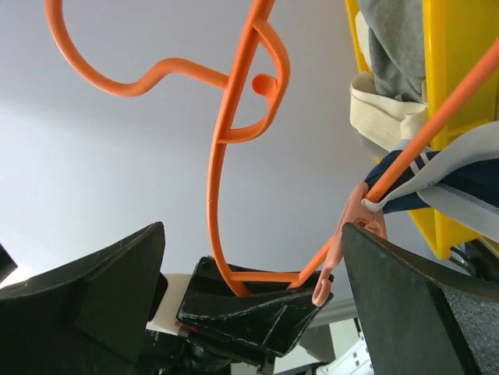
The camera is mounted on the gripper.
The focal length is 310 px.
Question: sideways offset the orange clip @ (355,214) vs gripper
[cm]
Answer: 5.4 cm to the right.

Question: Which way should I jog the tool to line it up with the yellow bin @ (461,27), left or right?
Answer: Right.

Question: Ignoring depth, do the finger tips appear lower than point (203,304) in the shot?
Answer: No.

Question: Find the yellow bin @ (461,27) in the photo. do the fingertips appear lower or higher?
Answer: Lower.

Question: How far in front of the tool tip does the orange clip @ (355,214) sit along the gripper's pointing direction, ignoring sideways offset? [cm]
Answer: 1.2 cm.

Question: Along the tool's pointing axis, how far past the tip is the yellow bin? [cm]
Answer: 16.1 cm.

